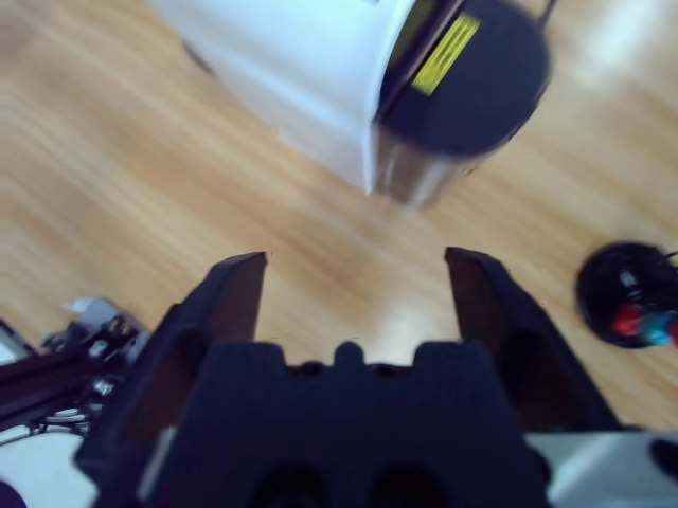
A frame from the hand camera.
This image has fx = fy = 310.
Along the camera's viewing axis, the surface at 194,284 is 14 inches out.
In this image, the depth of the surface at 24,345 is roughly 15 inches.
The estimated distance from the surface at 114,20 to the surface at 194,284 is 13 inches.
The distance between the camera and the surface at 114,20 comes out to 14 inches.
